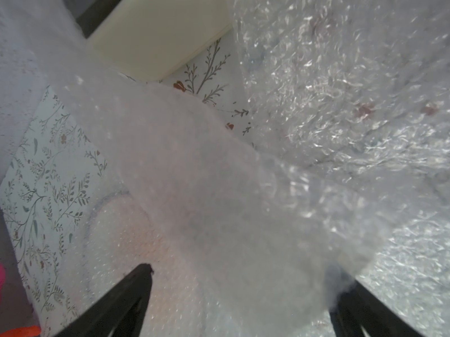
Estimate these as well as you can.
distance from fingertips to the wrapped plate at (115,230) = 21.3 cm
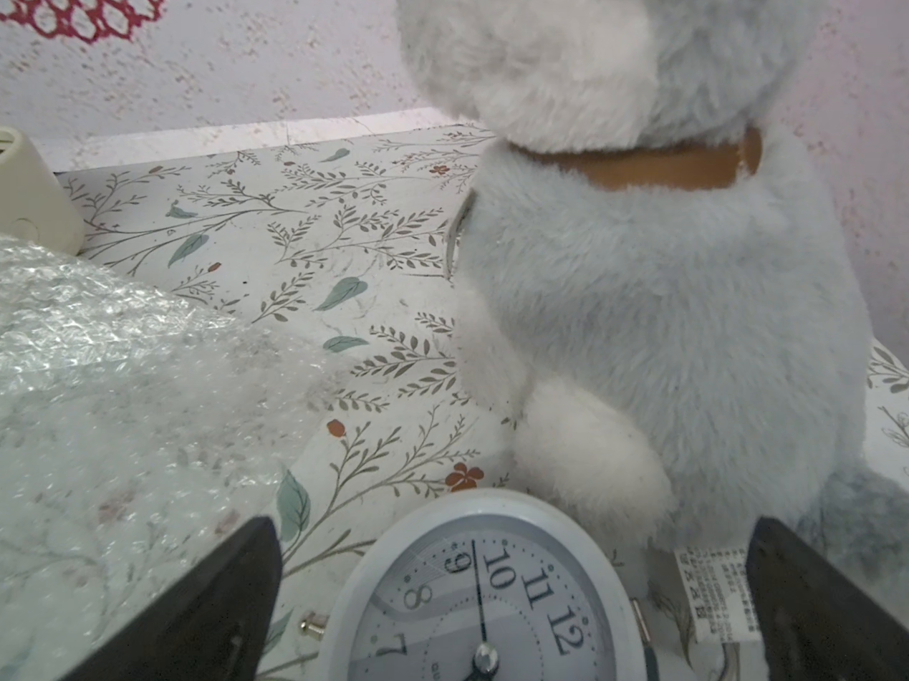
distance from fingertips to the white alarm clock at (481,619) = 5.2 cm
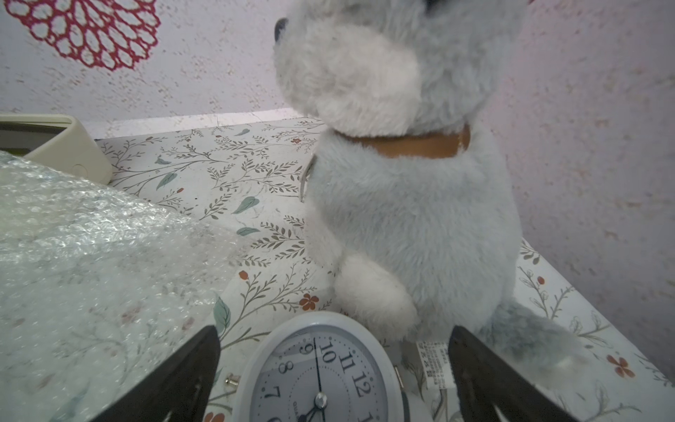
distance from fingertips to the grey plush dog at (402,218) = 6.2 cm
